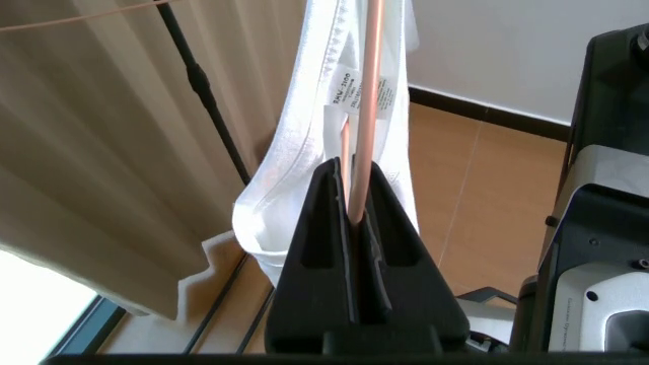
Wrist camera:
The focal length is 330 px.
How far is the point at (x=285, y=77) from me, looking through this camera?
1274 millimeters
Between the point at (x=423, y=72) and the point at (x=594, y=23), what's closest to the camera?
the point at (x=594, y=23)
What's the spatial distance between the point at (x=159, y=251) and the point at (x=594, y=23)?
1494 millimeters
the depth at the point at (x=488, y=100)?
1359 millimeters
